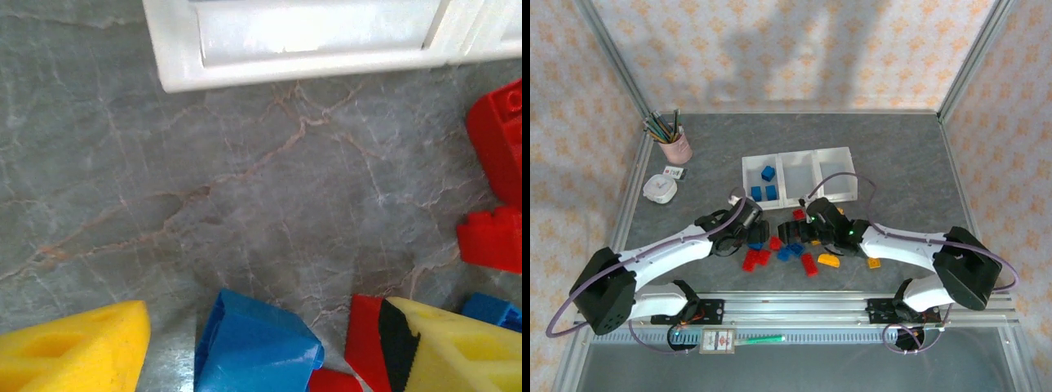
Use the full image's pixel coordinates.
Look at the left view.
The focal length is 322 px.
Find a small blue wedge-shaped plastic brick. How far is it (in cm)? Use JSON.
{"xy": [253, 347], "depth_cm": 11.2}
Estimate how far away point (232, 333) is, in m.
0.112
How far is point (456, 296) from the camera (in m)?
0.164
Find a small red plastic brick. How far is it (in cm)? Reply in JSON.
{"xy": [366, 330], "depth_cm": 13.5}
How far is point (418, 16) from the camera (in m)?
0.118
